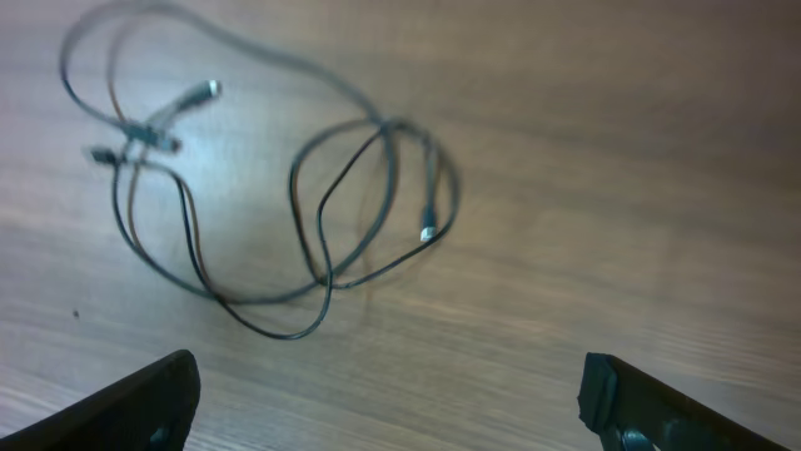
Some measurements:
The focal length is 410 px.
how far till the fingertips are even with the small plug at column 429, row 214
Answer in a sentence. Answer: Moving straight along its axis, the tool tip reaches the level of the small plug at column 429, row 214 after 0.219 m.
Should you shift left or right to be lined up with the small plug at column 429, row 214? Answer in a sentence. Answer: The side of the gripper that the small plug at column 429, row 214 is on is the right.
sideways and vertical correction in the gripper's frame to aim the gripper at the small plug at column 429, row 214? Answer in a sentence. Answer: It's 0.025 m right and 0.053 m down in the gripper's frame.
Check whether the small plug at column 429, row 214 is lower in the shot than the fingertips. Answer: No.
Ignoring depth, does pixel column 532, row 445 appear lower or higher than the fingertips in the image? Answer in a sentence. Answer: In the image, pixel column 532, row 445 appears lower than the fingertips.
